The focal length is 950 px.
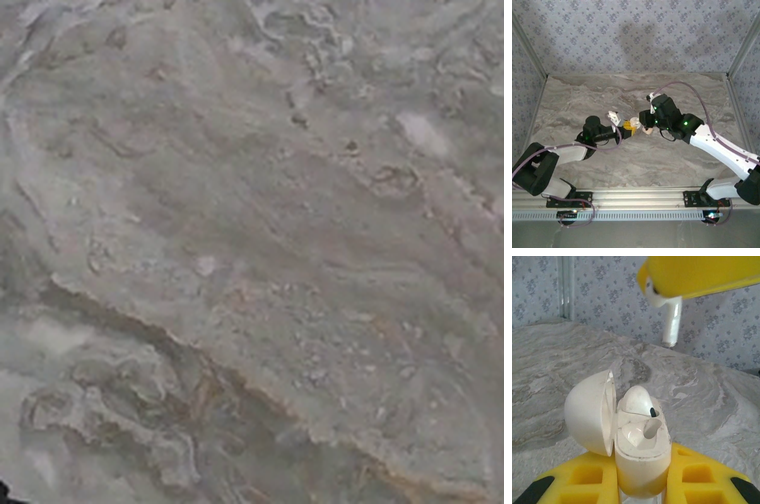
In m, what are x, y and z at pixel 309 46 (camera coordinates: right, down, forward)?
(0.029, -0.099, 0.472)

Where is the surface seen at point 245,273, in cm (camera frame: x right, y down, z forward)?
(-0.3, 1.0, 42.4)

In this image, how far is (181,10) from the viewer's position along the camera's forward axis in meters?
0.523

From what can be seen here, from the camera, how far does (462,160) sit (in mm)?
404

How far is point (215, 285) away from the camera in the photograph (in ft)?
1.404

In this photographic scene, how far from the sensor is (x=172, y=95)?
497 millimetres

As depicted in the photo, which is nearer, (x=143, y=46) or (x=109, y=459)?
(x=109, y=459)

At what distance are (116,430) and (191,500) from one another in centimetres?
5.2

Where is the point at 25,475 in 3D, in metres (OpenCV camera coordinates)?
(-0.101, 0.101, 0.423)

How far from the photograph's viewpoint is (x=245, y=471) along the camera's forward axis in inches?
14.87

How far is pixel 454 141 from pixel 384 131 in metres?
0.034

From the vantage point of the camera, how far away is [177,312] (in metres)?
0.430

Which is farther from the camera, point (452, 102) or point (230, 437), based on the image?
point (452, 102)

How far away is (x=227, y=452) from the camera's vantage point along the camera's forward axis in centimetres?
38.5

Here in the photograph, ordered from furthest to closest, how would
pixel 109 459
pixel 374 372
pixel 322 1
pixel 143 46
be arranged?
pixel 143 46
pixel 322 1
pixel 109 459
pixel 374 372

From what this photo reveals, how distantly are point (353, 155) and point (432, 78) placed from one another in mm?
51

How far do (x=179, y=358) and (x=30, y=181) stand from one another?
5.92 inches

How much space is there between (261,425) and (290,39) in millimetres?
201

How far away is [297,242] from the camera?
1.377 feet

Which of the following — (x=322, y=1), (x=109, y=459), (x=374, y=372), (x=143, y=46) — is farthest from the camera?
(x=143, y=46)

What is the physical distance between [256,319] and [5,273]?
0.485ft

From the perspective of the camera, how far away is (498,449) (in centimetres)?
33.7
